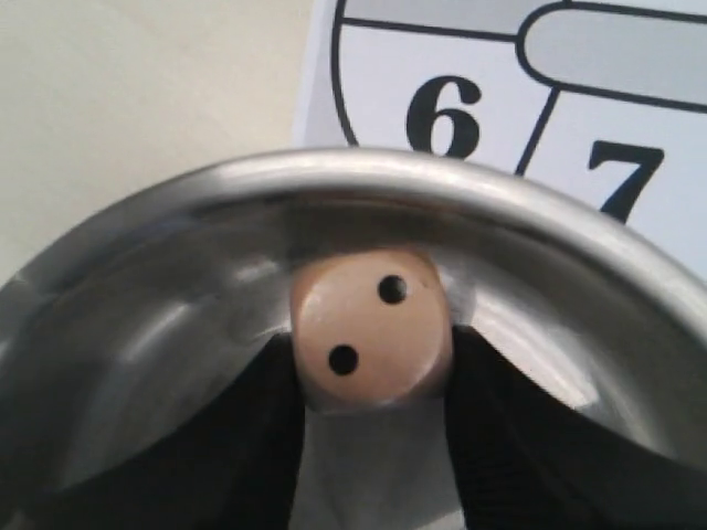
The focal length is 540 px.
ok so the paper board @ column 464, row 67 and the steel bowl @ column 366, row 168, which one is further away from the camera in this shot the paper board
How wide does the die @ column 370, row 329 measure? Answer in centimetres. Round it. 3cm
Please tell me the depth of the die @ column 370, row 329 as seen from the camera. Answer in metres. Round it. 0.11m
